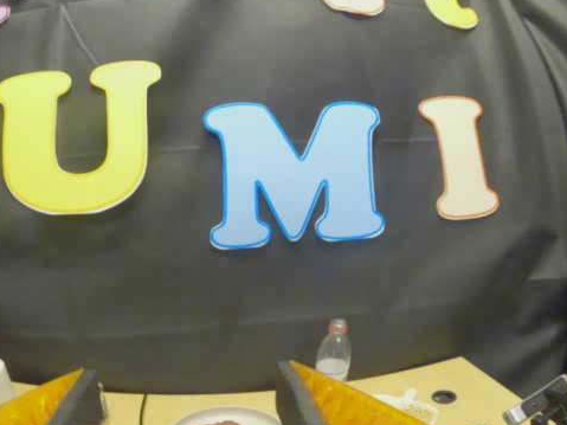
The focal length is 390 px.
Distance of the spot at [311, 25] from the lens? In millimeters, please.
687 millimeters.
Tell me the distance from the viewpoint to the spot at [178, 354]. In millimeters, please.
737 millimeters.
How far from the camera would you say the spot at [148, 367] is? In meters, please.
0.728 meters.
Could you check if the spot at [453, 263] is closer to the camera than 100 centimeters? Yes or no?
Yes.
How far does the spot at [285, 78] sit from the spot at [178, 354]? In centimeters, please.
68.0 centimeters.
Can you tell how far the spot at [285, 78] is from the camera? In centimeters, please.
69.4 centimeters.
